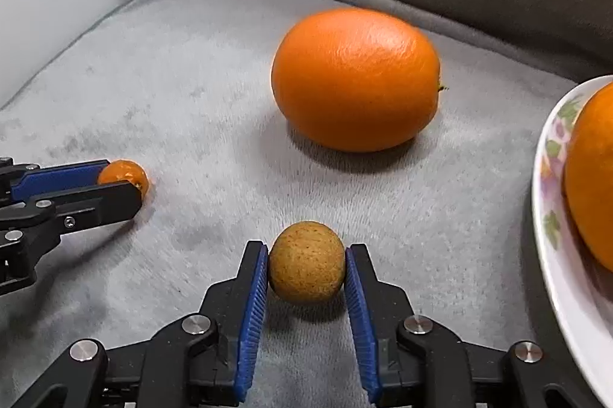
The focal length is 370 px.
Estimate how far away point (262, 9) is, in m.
0.280
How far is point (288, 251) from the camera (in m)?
0.112
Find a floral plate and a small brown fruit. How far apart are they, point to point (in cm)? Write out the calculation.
Floral plate: pixel (585, 292), depth ≈ 9.5 cm
Small brown fruit: pixel (307, 257), depth ≈ 11.0 cm
Difference in the image plane ≈ 9.8 cm
Depth difference = 11.0 - 9.5 = 1.5 cm
Total distance = √(difference in the image plane² + depth difference²) = √(9.8² + 1.5²) = 9.9 cm
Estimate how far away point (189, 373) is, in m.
0.064
